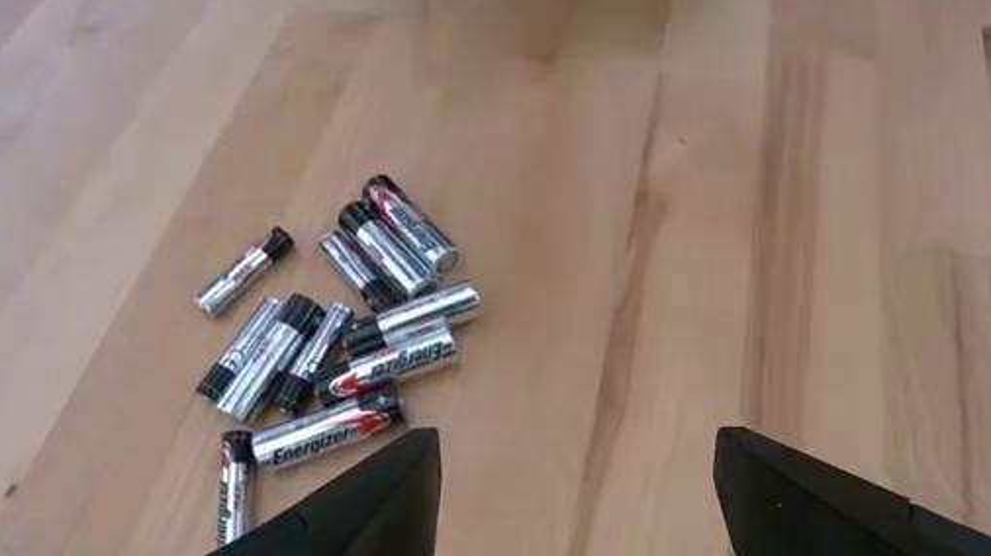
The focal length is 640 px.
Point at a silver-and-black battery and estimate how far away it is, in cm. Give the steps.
Location: (247, 394)
Endpoints: (232, 415), (310, 300)
Apparent span = √((310 - 232)² + (415 - 300)²) = 139 px
Real span ≈ 4.8 cm
Depth = focal length × real span / apparent span = 640 × 4.8 / 139 = 22.1 cm
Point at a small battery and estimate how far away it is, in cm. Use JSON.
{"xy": [418, 230], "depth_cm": 24.1}
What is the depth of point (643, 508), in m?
0.20
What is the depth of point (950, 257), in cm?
24.0
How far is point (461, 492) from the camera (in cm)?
20.8
